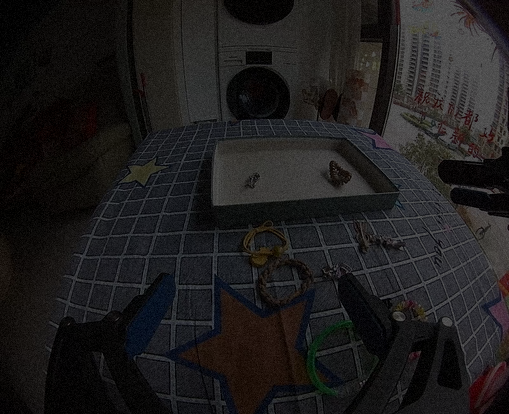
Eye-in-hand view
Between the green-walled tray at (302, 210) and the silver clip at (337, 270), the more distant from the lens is the green-walled tray.
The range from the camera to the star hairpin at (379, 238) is twenty-three centimetres.
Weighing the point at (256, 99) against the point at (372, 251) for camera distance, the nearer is the point at (372, 251).
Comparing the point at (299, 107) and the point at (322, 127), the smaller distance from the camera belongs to the point at (322, 127).
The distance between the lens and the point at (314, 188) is thirty-one centimetres.
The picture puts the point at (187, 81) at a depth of one hundred sixteen centimetres.
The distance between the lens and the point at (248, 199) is twenty-nine centimetres.
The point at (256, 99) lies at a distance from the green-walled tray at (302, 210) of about one hundred thirty-one centimetres.
